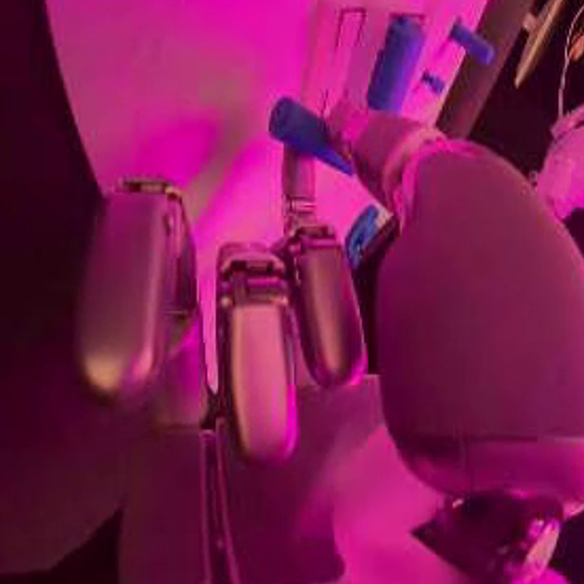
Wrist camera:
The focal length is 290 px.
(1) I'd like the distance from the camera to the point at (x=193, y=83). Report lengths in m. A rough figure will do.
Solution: ~0.10 m
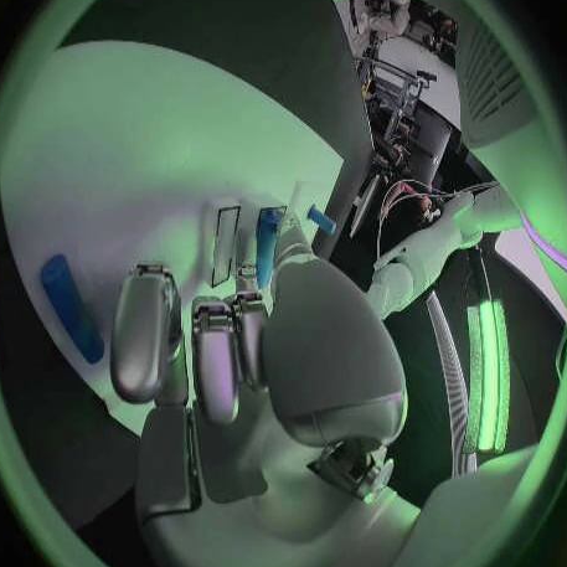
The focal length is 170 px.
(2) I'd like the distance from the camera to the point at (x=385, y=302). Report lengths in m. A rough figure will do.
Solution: ~0.30 m
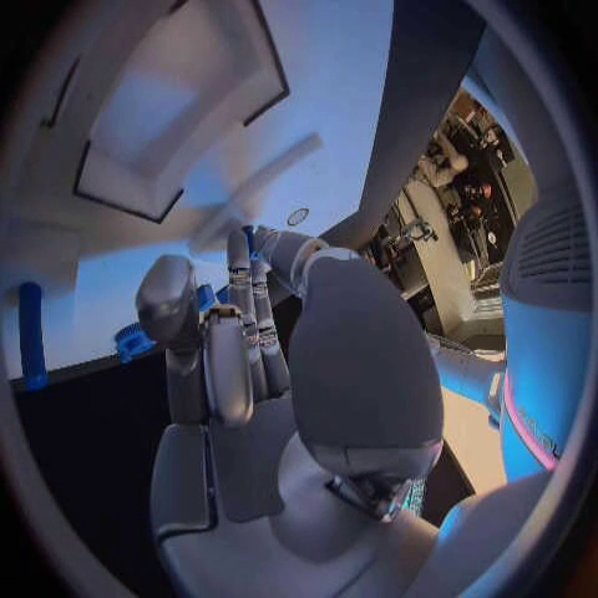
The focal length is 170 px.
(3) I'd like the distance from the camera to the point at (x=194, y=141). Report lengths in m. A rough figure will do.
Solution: ~0.05 m
